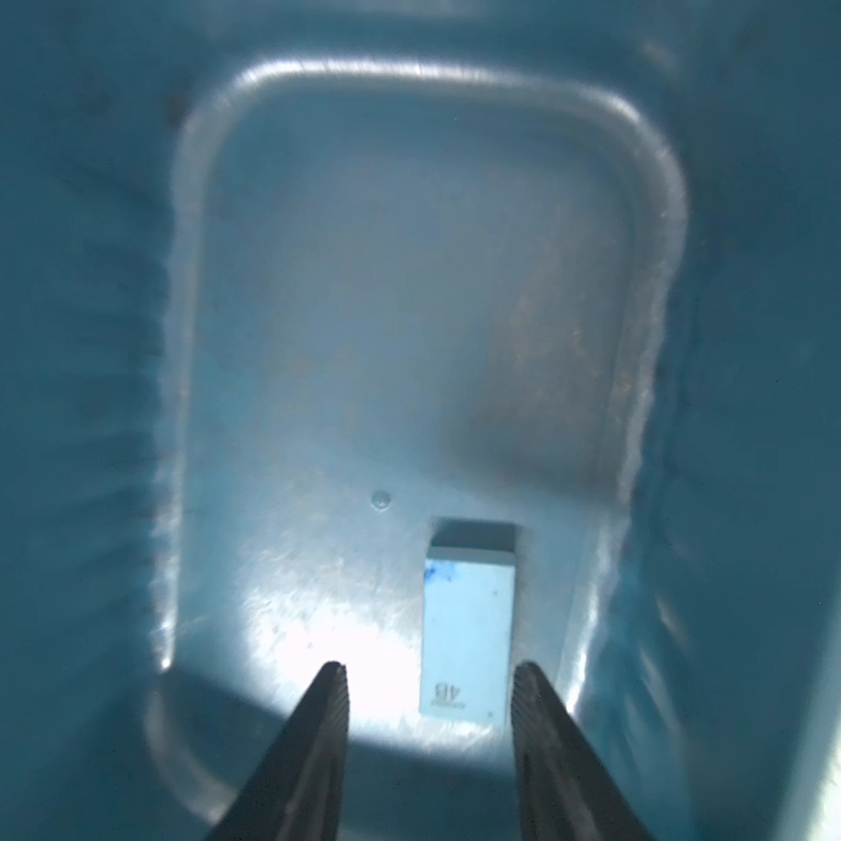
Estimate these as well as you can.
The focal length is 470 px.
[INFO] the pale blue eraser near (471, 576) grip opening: 2.4 cm
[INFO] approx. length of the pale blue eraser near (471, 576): 4.6 cm
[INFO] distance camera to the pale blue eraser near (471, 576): 12.6 cm
